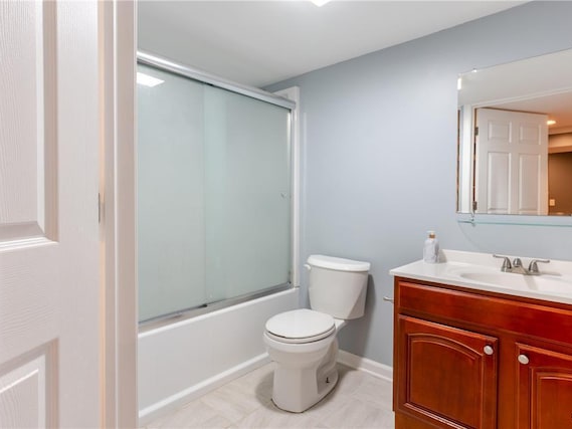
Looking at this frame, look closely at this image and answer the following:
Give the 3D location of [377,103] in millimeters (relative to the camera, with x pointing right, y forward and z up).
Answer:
(615, 2231, 743)

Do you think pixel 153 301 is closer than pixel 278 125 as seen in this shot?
Yes

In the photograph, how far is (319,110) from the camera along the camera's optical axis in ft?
8.37

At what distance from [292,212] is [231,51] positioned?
4.10 ft

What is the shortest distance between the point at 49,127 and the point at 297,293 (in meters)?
2.35

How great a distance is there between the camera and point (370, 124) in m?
2.27

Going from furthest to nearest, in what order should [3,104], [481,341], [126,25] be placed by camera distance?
[481,341] > [126,25] > [3,104]

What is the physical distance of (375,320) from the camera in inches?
89.5

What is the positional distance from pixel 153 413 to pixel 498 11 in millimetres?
2818

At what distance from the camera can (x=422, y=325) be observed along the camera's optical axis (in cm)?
158

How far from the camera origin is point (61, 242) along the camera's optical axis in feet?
1.93

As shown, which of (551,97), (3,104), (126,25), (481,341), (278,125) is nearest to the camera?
(3,104)

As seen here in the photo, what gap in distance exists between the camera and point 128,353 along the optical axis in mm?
782

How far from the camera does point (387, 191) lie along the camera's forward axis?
2202mm

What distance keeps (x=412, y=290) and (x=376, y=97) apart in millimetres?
1311

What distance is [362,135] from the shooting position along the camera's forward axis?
2.31 metres

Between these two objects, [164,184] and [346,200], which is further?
[346,200]

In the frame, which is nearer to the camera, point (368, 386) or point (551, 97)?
point (551, 97)

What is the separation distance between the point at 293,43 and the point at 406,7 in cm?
70

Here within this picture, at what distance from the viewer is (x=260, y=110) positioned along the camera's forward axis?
8.20 feet

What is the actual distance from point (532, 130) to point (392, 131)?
0.74 m

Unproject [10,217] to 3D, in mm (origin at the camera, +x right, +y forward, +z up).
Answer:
(-416, 502, -5)

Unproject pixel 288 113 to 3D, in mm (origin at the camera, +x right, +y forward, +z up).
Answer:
(17, 2688, 821)
